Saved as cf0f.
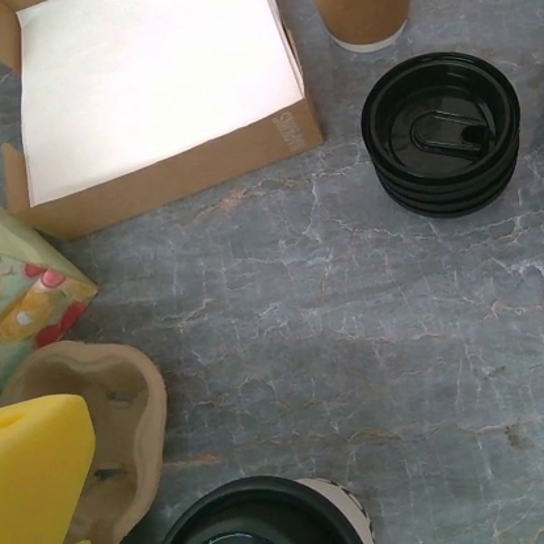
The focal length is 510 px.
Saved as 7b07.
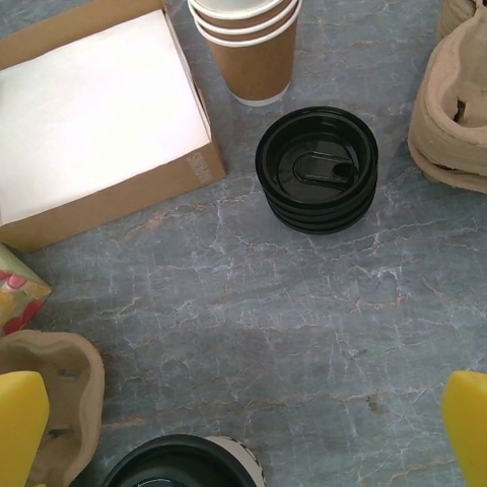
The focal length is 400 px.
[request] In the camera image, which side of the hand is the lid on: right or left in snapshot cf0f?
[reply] right
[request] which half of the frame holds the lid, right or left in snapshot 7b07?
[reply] right
